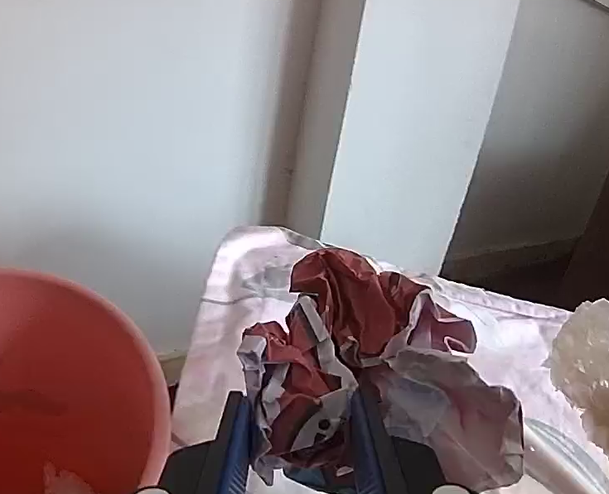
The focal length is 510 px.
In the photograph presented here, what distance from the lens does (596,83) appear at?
121.2cm

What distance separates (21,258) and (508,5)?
2.543ft

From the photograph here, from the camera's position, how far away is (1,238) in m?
0.597

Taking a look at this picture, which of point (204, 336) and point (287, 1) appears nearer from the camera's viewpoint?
point (204, 336)

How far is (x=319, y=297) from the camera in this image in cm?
15.0

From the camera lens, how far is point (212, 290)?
0.344 m

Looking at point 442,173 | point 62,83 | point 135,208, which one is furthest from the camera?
point 442,173

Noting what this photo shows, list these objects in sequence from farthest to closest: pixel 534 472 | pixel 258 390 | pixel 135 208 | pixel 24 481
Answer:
pixel 135 208 → pixel 24 481 → pixel 534 472 → pixel 258 390

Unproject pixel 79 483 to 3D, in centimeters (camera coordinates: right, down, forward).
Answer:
(-17.8, 18.4, 34.3)

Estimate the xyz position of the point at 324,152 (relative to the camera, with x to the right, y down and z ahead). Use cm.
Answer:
(2.7, -12.7, 67.8)

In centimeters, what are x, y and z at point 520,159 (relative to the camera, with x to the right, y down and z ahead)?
(55.8, -23.3, 123.0)

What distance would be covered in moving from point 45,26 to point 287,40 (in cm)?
31.6

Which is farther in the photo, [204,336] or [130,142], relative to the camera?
[130,142]

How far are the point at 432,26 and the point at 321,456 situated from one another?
0.614 m

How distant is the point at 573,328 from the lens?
167 millimetres

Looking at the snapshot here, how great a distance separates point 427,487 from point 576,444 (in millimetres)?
265

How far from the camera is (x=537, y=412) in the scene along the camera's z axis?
0.300m

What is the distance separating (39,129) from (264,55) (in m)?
0.306

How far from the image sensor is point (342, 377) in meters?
0.126

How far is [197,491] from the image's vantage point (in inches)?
3.22

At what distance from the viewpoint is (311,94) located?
2.246ft

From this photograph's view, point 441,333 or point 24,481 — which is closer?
point 441,333

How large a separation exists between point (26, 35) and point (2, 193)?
0.203 m
